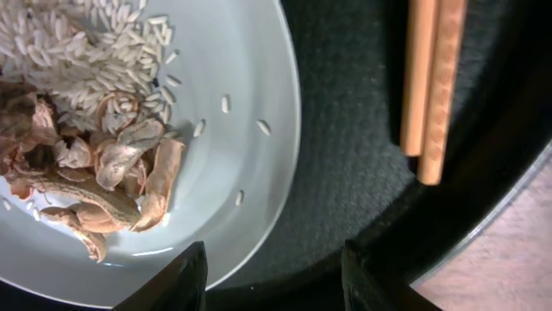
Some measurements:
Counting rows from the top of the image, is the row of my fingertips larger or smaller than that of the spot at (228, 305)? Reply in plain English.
The row number is smaller for the fingertips.
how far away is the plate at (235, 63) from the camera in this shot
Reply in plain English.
Approximately 10.5 centimetres.
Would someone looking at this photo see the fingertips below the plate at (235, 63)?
Yes.
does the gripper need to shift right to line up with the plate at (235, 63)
No
